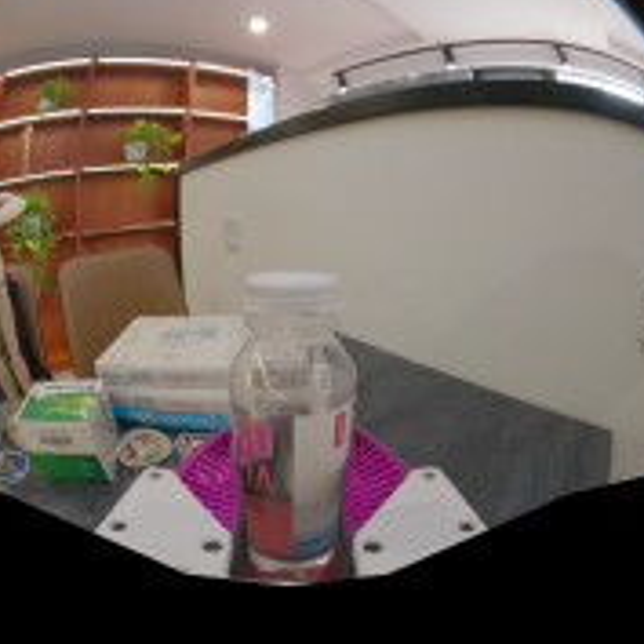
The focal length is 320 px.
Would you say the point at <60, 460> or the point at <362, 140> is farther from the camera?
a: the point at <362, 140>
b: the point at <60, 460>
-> a
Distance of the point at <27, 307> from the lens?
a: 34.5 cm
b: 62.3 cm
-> b
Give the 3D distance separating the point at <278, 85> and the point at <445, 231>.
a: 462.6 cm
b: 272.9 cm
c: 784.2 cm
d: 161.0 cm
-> b
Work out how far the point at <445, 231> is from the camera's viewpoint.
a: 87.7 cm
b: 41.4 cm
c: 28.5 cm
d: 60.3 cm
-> b
